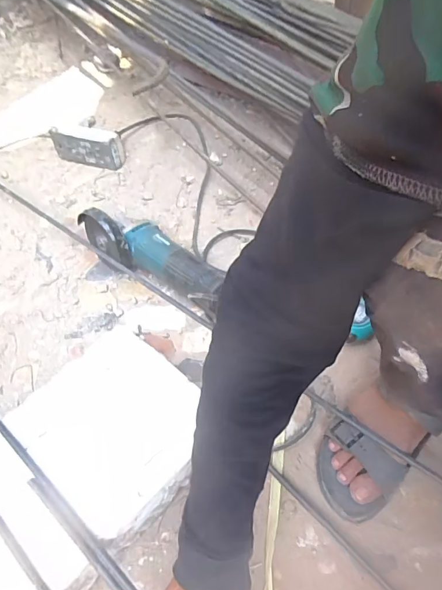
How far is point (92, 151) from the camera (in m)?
0.795
